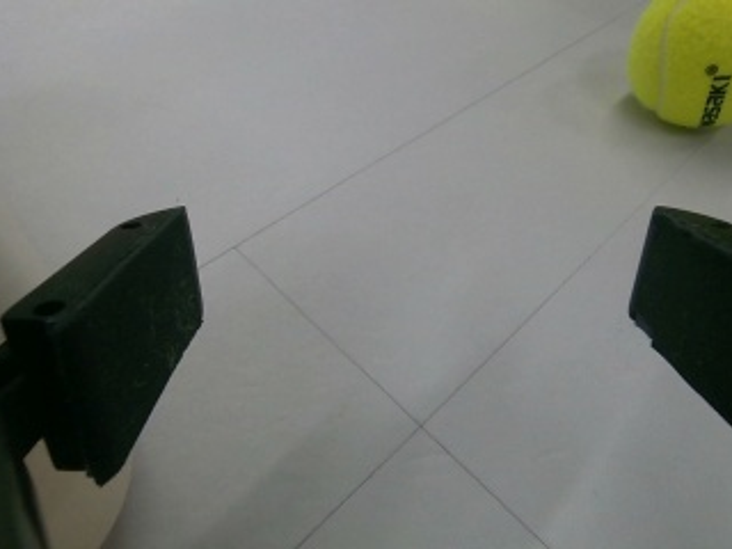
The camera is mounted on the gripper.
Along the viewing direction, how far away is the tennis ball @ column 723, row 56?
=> 184 millimetres.
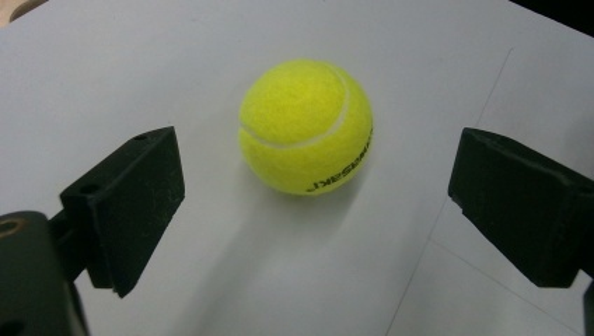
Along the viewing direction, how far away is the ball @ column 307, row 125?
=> 121 millimetres.
